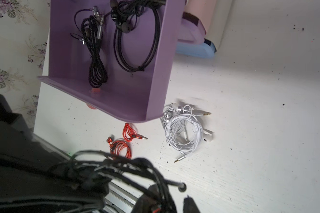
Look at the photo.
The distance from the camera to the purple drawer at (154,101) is 16.5 centimeters.
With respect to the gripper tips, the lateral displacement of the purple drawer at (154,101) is 0.8 centimeters to the left.
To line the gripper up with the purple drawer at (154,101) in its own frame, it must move 2.6 centimeters up.
